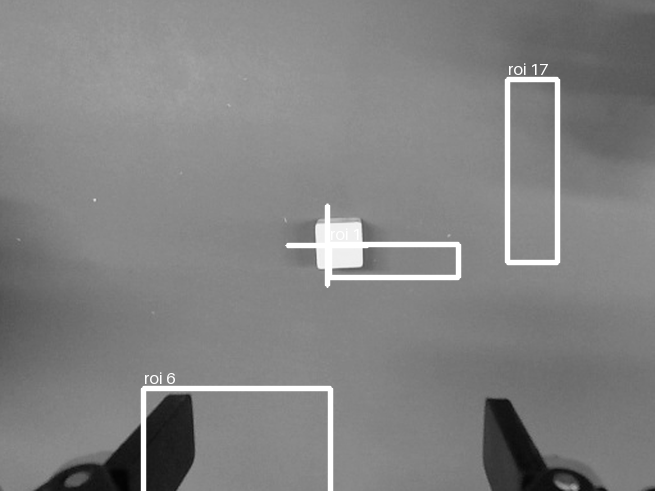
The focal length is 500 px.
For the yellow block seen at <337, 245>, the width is five centimetres.
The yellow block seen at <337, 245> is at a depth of fifty-three centimetres.
